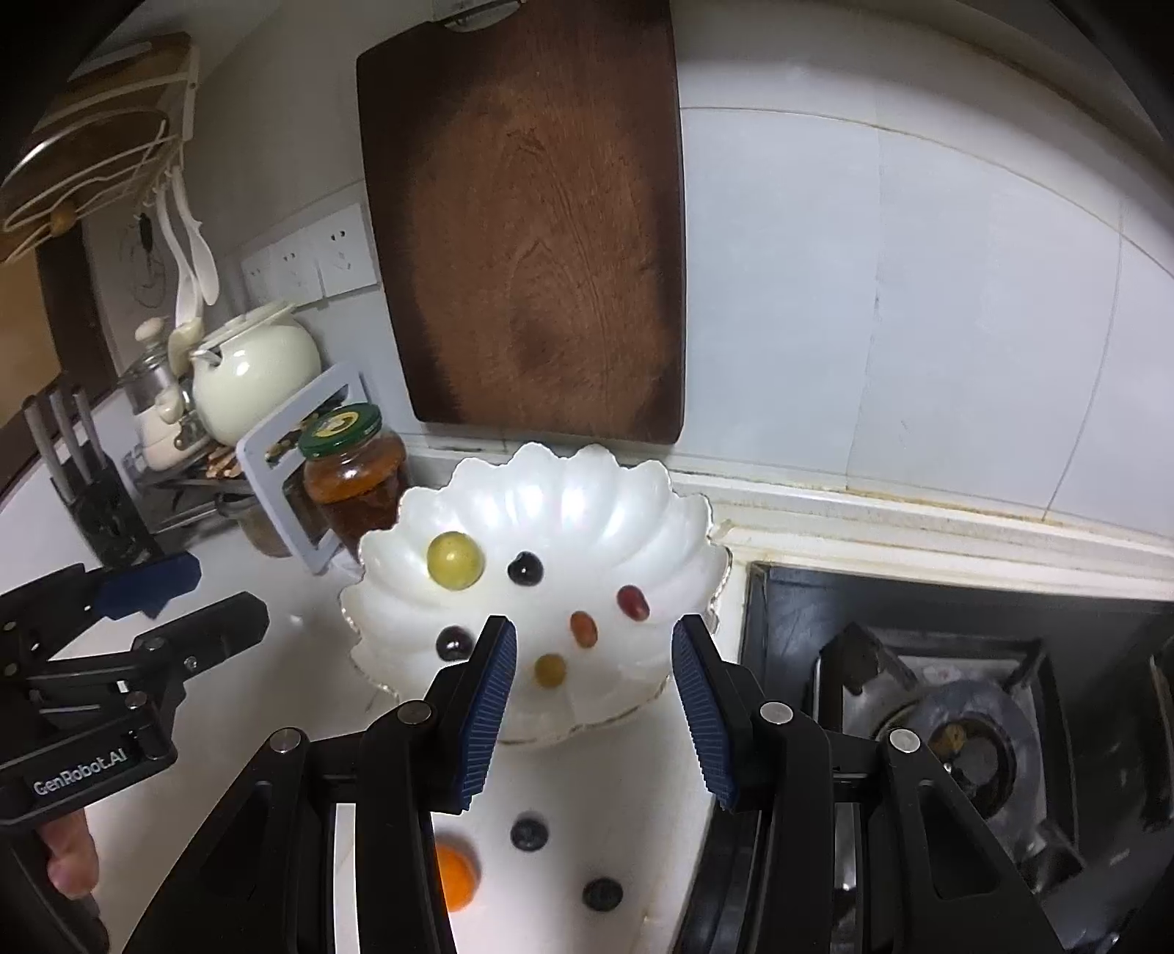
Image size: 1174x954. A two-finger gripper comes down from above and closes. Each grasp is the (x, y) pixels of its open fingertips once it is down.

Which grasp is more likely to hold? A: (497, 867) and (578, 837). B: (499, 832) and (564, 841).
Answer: B

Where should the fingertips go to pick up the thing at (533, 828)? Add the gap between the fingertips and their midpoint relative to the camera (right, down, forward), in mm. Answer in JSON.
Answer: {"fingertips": [[509, 862], [550, 809]], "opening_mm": 45, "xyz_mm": [-38, 200, 217]}

